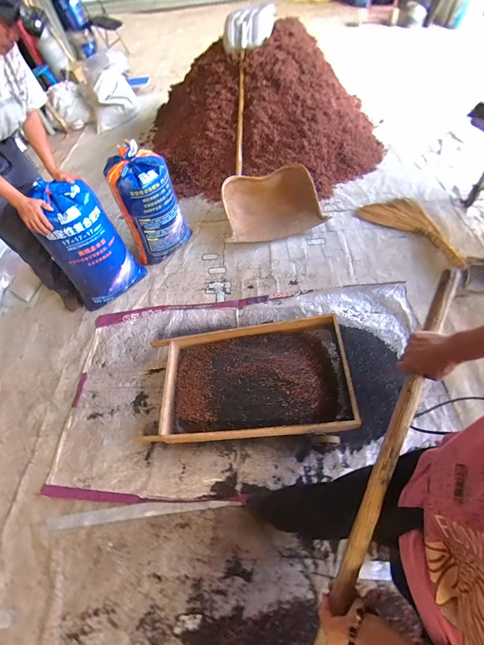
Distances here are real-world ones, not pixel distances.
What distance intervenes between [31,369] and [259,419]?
1.265 meters

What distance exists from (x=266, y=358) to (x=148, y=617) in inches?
40.00

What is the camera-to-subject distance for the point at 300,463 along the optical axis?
1.167 meters

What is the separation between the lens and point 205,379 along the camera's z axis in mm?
1324

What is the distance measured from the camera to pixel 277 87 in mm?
1837

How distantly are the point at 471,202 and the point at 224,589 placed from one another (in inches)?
95.78

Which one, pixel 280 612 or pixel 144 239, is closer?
pixel 280 612

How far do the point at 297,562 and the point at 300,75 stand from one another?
8.694 ft

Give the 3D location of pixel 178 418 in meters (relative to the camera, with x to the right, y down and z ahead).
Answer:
(-0.295, 0.447, 1.298)

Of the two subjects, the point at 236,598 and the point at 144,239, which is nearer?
the point at 236,598

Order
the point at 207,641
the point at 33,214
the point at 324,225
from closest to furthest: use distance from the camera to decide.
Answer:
1. the point at 207,641
2. the point at 33,214
3. the point at 324,225

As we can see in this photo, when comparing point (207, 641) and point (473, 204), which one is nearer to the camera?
point (207, 641)

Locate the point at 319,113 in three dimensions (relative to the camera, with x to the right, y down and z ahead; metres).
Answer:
(0.544, -1.466, 1.958)

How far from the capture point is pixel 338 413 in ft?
3.669

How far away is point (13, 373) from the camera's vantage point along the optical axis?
149.2 centimetres

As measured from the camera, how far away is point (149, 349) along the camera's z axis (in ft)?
5.094

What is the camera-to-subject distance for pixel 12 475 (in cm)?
125.1

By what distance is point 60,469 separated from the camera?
4.132 feet

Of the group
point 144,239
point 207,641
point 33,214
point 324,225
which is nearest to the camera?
point 207,641

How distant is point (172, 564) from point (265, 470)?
47.6 centimetres

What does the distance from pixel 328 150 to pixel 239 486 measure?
220.9 cm

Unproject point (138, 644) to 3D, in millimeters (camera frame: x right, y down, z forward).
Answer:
(-347, 1081, 939)

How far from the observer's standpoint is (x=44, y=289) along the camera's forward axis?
5.649 feet
